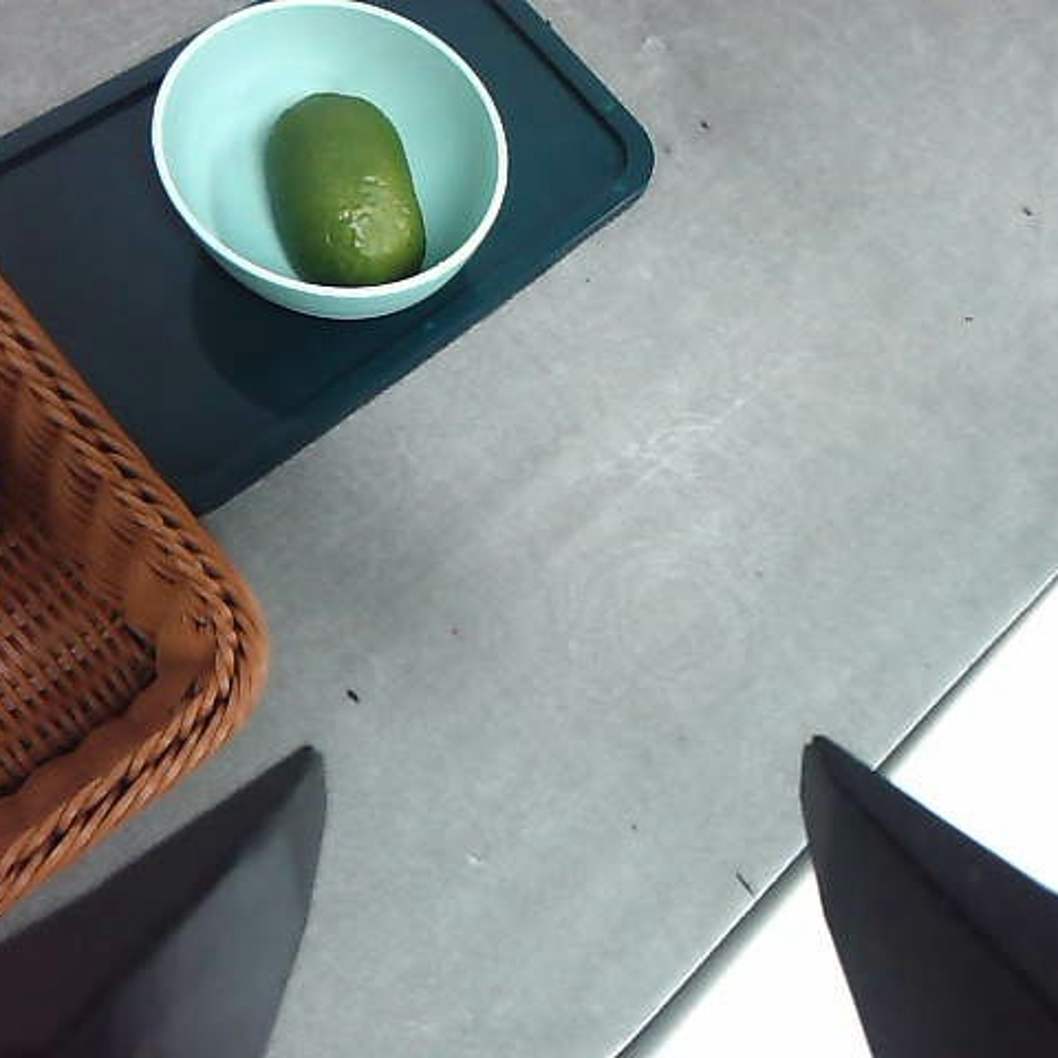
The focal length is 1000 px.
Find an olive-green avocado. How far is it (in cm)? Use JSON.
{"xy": [347, 186], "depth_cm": 36.4}
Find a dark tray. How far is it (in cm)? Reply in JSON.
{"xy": [113, 331], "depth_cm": 37.6}
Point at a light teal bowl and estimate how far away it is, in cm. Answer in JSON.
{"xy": [214, 186], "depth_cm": 37.6}
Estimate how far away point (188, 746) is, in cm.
28.6
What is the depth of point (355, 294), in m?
0.34
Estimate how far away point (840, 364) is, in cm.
44.6
